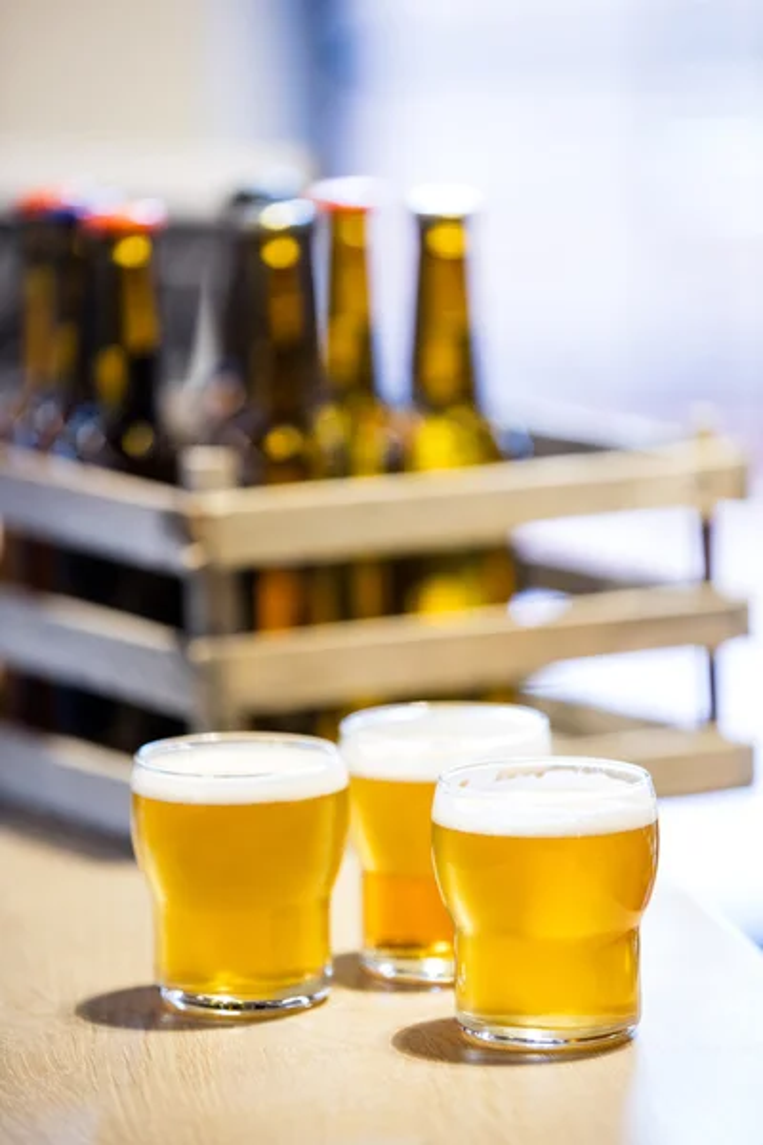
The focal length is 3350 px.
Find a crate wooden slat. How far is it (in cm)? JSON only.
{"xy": [454, 504], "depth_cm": 131.1}
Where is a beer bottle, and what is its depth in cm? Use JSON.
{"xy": [124, 434], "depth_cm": 142.0}
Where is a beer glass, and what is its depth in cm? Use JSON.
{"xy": [544, 895], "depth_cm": 97.7}
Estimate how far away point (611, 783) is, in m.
1.00
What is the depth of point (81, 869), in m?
1.25
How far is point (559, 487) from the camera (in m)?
1.33
